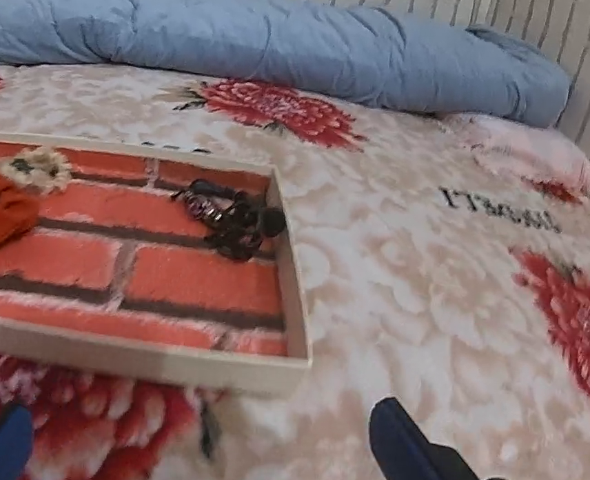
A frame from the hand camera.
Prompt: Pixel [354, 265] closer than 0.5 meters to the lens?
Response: Yes.

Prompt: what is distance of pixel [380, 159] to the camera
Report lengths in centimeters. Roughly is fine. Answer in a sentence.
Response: Pixel [380, 159] lies at roughly 59 centimeters from the camera.

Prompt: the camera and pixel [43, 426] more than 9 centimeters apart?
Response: Yes.

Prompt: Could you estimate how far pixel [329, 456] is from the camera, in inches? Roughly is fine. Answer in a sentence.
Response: Pixel [329, 456] appears at a camera distance of 9 inches.

